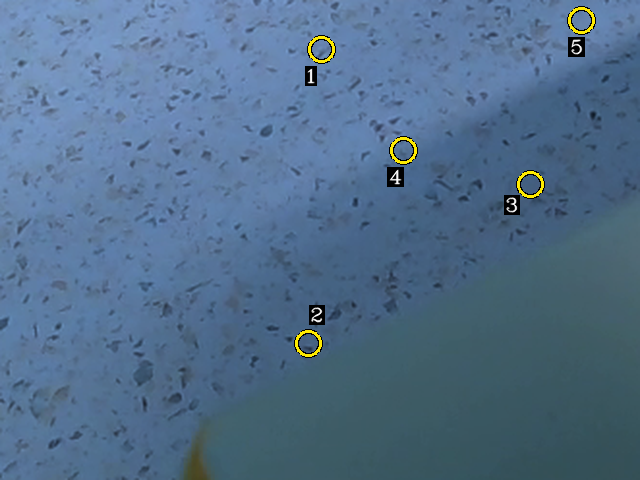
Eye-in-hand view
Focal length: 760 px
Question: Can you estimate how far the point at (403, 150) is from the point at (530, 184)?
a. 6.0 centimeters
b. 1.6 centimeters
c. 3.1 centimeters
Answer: c. 3.1 centimeters

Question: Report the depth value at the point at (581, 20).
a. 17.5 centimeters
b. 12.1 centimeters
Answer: a. 17.5 centimeters

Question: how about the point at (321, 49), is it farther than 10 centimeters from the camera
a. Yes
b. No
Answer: a. Yes

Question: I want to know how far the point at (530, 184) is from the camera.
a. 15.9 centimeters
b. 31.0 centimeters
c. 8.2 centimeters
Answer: a. 15.9 centimeters

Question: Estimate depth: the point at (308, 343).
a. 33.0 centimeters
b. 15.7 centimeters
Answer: b. 15.7 centimeters

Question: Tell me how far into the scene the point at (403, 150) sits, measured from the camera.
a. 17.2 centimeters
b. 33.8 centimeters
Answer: a. 17.2 centimeters

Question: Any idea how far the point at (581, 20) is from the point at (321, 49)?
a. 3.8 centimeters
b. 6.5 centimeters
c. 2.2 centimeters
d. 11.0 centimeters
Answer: b. 6.5 centimeters

